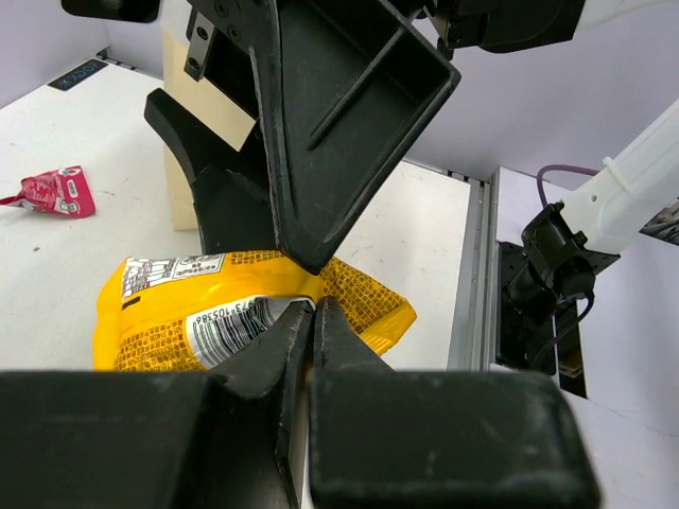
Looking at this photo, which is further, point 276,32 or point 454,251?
point 454,251

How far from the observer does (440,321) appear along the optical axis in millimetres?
504

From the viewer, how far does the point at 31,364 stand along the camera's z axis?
0.39 meters

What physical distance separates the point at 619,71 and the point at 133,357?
27.81 inches

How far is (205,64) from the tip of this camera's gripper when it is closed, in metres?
0.13

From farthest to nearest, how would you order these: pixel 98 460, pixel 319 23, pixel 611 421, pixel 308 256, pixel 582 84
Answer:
pixel 582 84 → pixel 611 421 → pixel 319 23 → pixel 308 256 → pixel 98 460

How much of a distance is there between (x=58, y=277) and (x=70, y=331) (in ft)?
0.24

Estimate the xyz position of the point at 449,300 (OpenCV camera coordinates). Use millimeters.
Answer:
(149, 53, 527)

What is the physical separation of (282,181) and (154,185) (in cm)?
50.6

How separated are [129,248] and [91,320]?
0.326 ft

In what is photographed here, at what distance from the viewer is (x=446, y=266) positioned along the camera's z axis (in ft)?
1.85

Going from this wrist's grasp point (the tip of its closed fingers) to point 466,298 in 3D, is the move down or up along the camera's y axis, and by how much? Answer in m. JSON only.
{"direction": "down", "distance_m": 0.035}

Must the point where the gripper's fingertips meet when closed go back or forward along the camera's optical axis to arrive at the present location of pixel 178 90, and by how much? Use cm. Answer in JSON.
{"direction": "forward", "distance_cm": 21.8}

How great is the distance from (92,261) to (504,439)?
0.52m

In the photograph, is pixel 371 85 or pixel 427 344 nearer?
pixel 371 85

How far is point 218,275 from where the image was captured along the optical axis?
138 mm

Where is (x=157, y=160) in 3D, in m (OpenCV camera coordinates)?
(-0.248, -0.140, 0.592)

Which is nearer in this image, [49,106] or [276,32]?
[276,32]

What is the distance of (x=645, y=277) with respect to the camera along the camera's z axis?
0.62 m

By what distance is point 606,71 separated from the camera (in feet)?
1.90

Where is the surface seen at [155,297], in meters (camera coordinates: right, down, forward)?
(-0.059, 0.013, 0.138)

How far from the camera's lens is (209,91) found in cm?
36.3

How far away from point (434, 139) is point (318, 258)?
66.1 centimetres

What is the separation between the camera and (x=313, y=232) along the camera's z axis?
0.11 m

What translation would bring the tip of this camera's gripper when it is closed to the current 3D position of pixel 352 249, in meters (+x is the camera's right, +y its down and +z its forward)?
(0.033, -0.028, 0.401)

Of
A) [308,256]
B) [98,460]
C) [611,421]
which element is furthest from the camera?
[611,421]

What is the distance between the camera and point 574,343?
53.0cm
